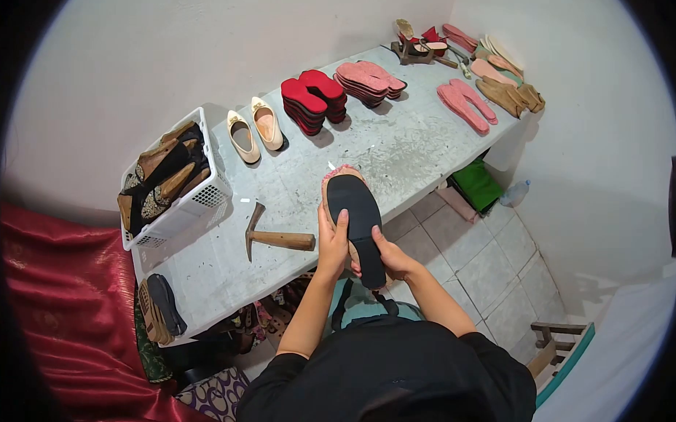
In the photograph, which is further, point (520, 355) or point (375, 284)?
point (520, 355)

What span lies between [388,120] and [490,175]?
1028mm

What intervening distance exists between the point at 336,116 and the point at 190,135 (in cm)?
48.6

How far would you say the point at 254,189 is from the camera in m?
0.671

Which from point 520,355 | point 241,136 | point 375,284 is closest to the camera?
point 375,284

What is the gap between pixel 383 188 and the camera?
2.072 ft

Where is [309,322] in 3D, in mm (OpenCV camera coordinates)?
(-49, 192, 350)

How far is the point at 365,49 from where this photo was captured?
84.0cm

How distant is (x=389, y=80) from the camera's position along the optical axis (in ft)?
2.329

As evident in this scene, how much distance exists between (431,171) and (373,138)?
0.695ft

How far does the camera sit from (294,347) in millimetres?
344

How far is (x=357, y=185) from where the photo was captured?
37.6 centimetres

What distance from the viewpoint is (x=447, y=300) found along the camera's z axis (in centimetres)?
35.9

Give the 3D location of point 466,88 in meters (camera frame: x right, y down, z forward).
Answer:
(0.532, -0.514, 0.721)

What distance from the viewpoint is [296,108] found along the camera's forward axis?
2.110ft

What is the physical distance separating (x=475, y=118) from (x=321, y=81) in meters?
0.551

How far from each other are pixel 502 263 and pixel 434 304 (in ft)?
4.071

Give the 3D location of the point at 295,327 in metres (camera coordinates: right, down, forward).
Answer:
(-0.078, 0.210, 0.359)

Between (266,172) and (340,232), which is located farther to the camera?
(266,172)

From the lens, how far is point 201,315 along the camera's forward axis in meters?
0.547

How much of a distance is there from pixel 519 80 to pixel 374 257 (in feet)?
3.632

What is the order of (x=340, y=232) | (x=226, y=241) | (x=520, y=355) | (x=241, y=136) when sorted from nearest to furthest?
(x=340, y=232)
(x=226, y=241)
(x=241, y=136)
(x=520, y=355)

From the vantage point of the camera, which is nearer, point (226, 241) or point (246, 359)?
point (226, 241)
